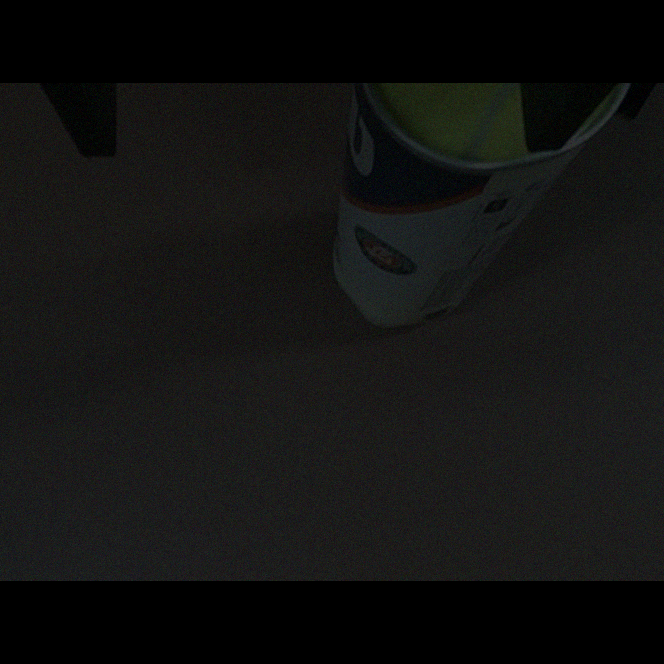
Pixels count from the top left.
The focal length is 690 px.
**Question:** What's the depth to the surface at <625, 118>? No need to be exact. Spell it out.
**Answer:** forty-one centimetres

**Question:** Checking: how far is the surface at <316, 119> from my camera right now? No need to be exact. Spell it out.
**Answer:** forty-two centimetres

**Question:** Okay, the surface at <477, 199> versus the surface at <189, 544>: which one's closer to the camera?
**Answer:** the surface at <477, 199>

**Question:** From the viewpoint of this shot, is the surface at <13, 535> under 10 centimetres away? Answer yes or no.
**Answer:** no

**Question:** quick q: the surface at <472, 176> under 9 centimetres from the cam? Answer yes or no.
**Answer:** no

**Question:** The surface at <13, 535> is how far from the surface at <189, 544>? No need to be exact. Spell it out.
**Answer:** ten centimetres

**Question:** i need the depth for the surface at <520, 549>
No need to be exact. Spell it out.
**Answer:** thirty-six centimetres

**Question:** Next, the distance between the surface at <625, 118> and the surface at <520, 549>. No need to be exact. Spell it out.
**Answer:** twenty-four centimetres

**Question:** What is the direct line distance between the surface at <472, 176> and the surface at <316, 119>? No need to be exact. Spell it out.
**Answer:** twenty-four centimetres

